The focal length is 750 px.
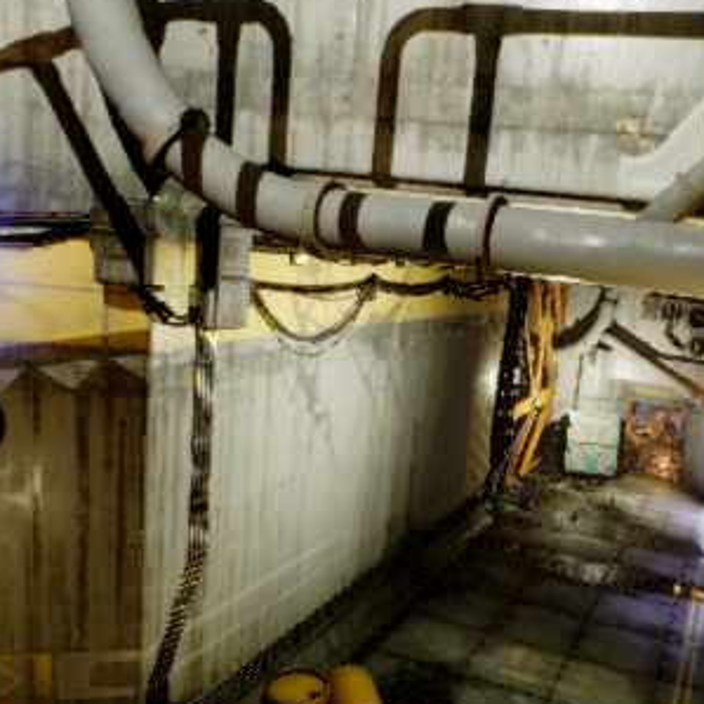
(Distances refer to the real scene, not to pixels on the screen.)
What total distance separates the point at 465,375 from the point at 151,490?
9076 millimetres

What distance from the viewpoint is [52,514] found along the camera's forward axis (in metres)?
8.35

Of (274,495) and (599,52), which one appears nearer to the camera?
(599,52)

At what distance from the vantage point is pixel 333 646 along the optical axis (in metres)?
12.4

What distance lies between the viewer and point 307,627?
11.7 m

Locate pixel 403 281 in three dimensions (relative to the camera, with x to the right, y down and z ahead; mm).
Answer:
(953, -1174, 12980)

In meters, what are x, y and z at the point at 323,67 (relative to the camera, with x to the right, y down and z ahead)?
(-0.18, -2.41, 6.78)

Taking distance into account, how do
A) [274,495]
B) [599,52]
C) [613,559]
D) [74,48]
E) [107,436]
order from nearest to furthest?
[599,52] < [74,48] < [107,436] < [274,495] < [613,559]

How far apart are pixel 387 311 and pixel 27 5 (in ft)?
21.3

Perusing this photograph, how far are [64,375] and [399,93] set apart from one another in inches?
170

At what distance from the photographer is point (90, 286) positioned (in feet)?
26.4

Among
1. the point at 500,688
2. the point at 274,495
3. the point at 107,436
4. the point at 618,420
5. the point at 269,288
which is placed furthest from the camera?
the point at 618,420

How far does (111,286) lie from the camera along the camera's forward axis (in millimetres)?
8055

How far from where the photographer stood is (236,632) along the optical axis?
10.2 meters

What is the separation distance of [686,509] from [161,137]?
18681 mm

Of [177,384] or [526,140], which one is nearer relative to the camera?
[526,140]

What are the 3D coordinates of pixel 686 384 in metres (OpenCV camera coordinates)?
(10.18, 1.00, 21.45)

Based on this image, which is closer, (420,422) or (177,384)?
(177,384)

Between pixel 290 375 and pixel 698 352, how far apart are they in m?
15.6

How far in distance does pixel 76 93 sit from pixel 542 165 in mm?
4467

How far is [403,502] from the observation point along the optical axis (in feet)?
47.1

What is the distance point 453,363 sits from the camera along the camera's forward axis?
1556 cm

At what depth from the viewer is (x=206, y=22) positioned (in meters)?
7.33
